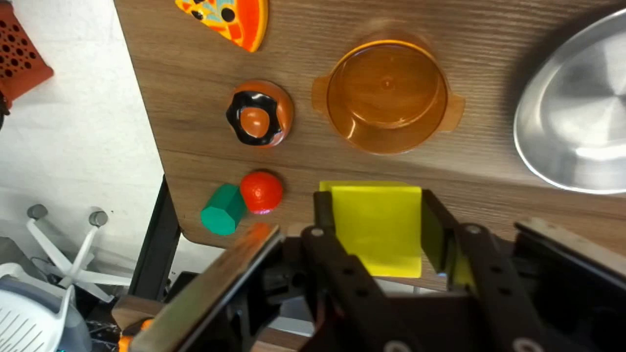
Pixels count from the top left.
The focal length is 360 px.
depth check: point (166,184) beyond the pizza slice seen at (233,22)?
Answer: Yes
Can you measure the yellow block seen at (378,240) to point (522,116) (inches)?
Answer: Approximately 6.7in.
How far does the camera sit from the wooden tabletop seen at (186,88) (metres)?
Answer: Close to 0.326m.
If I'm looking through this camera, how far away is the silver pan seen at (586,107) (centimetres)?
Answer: Approximately 25.2cm.
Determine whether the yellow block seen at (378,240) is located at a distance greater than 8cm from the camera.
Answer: Yes
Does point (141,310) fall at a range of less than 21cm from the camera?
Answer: No
